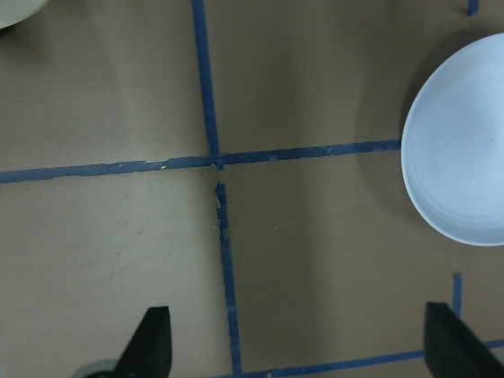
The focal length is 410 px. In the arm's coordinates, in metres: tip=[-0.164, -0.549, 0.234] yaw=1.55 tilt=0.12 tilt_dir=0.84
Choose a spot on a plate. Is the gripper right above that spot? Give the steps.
Plate: at (474, 133)
Where the gripper would land: (252, 179)
Error right in the image ≈ 0.218 m
Error up in the image ≈ 0.037 m
Image right, in the arm's axes = (cos(yaw), sin(yaw)) = (cos(1.55), sin(1.55)) = (0.021, 1.000)
Image up, in the arm's axes = (-sin(yaw), cos(yaw)) = (-1.000, 0.021)
Move = error right · image right + error up · image up = 0.218 · (0.021, 1.000) + 0.037 · (-1.000, 0.021) = (-0.032, 0.219) m
New position = tip + move = (-0.164, -0.549) + (-0.032, 0.219) = (-0.196, -0.330) m
Length of the move = √((-0.032)² + 0.219²) = 0.221 m
Lined up (within 0.02 m)? 0.221 ≥ 0.02, so no
